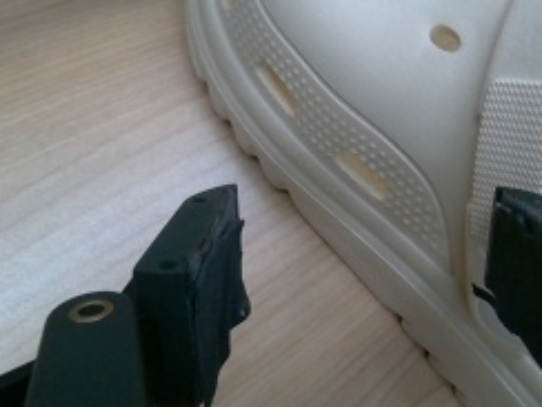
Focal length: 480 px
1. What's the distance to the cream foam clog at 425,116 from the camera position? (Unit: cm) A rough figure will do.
~12 cm
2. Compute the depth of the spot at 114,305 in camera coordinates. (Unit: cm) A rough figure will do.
~7 cm
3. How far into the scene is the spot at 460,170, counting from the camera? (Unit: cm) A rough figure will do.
~12 cm
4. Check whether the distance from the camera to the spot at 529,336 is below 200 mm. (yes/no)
yes
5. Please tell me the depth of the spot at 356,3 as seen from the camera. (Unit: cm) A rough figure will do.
~13 cm
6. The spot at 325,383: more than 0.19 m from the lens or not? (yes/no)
no
